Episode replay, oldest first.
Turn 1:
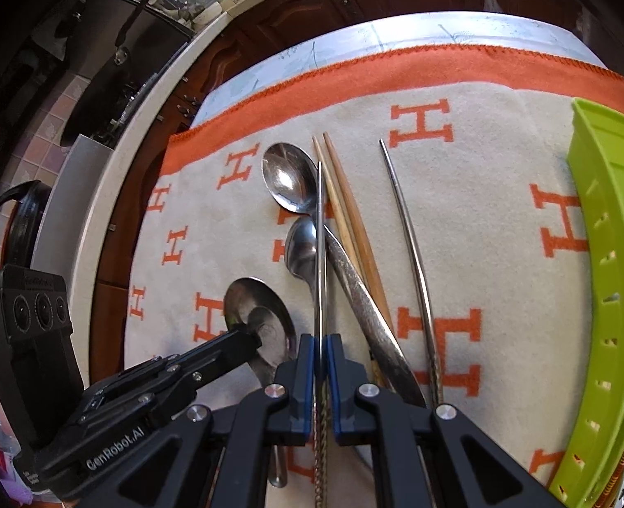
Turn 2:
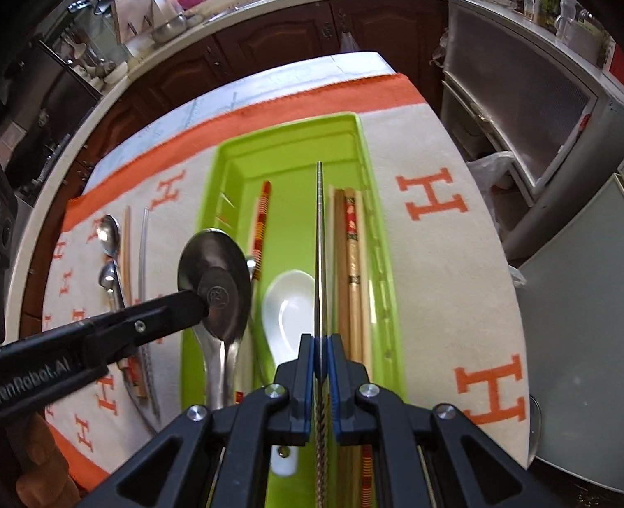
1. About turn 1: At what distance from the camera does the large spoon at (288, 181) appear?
6.8 inches
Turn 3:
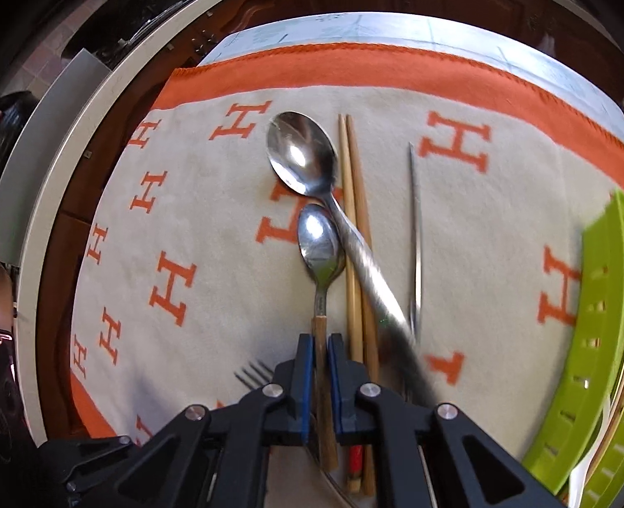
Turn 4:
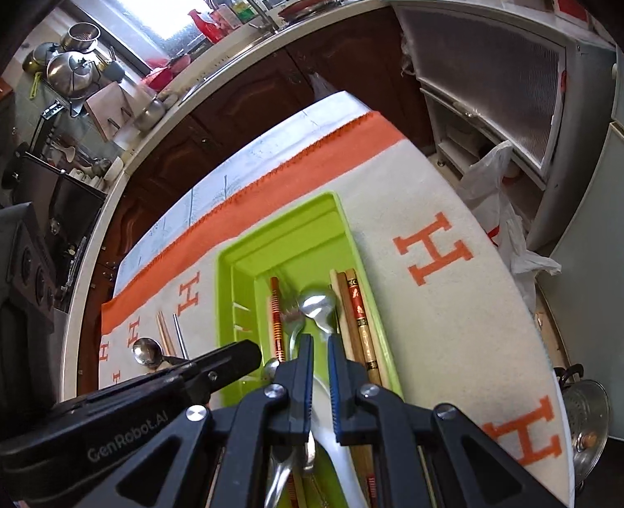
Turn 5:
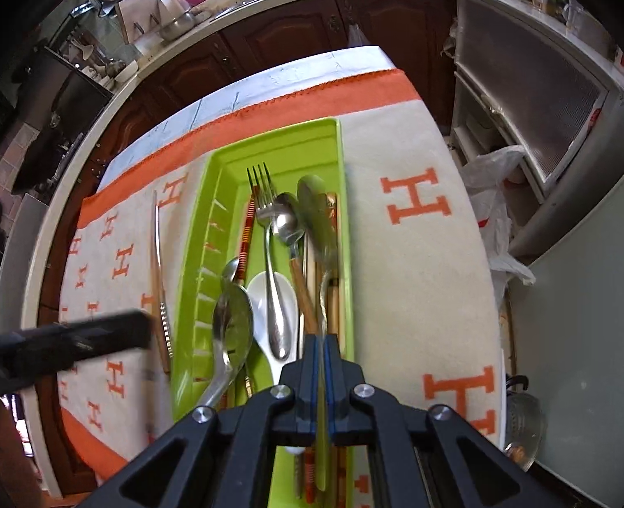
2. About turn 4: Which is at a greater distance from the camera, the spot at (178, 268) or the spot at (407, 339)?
the spot at (178, 268)
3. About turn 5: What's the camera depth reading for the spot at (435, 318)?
5.4 inches
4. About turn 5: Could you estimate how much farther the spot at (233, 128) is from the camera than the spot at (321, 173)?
3.0 inches
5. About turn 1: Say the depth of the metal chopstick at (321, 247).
5.5 inches
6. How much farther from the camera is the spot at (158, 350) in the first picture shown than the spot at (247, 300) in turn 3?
3.2 inches
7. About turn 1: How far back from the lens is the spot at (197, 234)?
9.2 inches
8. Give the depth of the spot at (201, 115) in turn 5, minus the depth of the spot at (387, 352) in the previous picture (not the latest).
9.3 inches
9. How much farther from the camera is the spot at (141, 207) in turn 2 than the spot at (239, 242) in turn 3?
4.0 inches
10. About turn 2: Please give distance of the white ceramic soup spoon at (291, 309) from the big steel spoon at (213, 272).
2.3 inches
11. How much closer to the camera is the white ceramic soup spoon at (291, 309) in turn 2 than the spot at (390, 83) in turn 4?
21.6 inches
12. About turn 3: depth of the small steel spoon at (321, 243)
5.1 inches
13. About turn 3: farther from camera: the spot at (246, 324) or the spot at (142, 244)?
the spot at (142, 244)
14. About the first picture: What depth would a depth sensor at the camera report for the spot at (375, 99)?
6.8 inches
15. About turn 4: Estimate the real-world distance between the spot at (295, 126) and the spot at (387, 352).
14.1 inches
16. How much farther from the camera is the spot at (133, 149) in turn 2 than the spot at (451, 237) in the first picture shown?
9.6 inches
